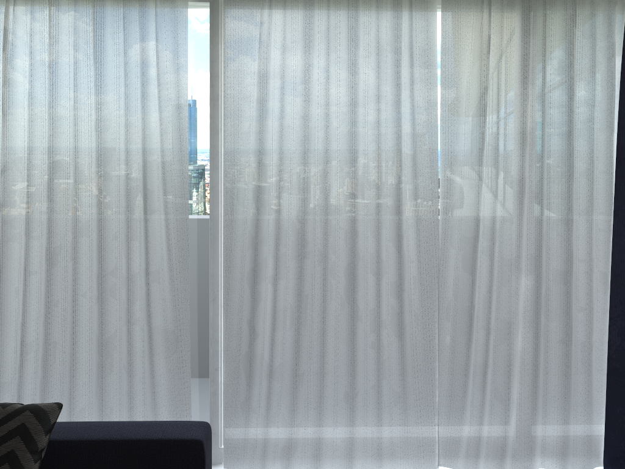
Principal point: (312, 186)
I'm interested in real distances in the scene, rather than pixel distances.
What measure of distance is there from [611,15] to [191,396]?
2.98m

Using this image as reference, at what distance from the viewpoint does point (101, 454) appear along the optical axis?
217 centimetres

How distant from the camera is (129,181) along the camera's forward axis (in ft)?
9.12

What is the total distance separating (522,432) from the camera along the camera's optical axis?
112 inches

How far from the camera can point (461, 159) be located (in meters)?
2.83

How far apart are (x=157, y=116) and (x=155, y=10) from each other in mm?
533

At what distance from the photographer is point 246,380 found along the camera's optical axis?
275cm

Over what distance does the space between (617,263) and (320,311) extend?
1571mm

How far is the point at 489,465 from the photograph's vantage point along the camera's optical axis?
112 inches

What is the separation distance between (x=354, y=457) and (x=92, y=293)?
1.61m

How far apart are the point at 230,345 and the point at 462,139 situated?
161 centimetres

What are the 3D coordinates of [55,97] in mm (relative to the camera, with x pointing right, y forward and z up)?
(-1304, 2733, 451)

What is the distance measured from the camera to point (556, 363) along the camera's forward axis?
2825 millimetres

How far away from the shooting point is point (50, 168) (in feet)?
8.97

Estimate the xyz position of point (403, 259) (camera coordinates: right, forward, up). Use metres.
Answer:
(0.46, 2.75, -0.37)

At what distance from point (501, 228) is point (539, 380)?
0.82 metres

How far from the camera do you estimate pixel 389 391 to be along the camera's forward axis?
2.83 meters

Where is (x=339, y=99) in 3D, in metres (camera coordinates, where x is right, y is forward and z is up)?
(0.14, 2.81, 0.45)
